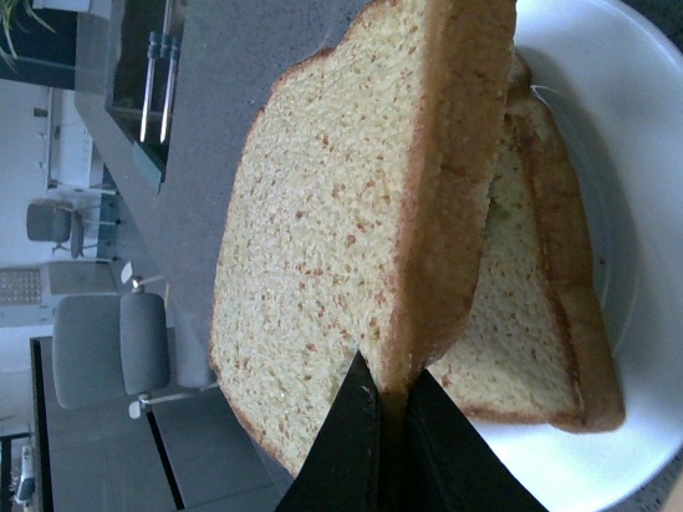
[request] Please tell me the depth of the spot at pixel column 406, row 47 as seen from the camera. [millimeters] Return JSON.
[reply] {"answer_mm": 92}
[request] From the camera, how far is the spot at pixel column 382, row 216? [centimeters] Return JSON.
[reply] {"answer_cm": 9.2}
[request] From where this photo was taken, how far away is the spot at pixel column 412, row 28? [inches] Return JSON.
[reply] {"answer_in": 3.6}
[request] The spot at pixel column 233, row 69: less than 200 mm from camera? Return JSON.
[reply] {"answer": false}
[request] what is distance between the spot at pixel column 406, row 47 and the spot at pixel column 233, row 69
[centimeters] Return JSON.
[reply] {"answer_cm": 40.9}
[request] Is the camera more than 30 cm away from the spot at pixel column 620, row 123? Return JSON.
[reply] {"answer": false}
